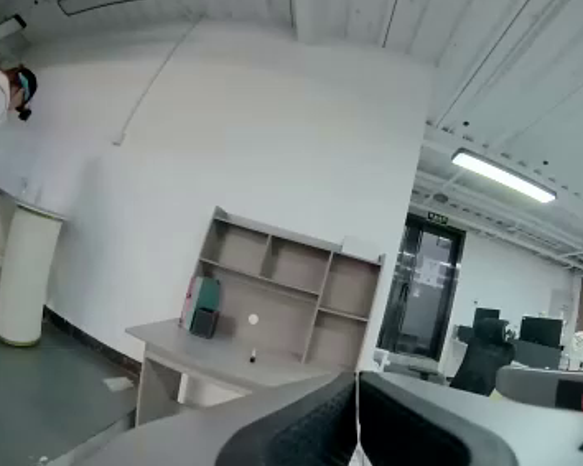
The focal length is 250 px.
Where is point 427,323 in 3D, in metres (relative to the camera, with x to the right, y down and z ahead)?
(2.124, 1.455, 3.388)

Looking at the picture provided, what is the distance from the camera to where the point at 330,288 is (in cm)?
124.6

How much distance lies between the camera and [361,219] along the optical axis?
4.305 feet

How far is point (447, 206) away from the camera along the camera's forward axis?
3.376m

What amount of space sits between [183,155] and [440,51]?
1940 mm

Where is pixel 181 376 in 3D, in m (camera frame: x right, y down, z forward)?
(-0.633, 0.759, 1.241)

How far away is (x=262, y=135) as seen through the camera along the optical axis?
4.914 feet

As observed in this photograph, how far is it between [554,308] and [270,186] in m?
5.556

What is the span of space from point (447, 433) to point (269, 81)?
1895 millimetres

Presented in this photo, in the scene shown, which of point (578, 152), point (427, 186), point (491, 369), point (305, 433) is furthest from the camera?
point (427, 186)

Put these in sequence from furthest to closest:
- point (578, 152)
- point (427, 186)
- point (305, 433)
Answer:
point (427, 186), point (578, 152), point (305, 433)

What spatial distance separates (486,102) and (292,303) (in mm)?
2266

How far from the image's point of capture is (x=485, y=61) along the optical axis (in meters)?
1.308

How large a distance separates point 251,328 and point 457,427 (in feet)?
4.319

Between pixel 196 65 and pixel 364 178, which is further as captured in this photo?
pixel 196 65

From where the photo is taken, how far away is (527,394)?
99 mm

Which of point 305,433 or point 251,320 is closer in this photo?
point 305,433

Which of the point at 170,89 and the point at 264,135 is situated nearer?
the point at 264,135

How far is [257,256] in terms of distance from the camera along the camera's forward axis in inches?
52.61

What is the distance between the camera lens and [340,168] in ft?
4.565

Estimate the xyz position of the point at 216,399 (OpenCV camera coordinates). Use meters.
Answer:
(-0.445, 0.878, 1.201)

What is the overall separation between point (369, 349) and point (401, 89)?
5.502 ft

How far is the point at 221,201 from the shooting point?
143.4 centimetres
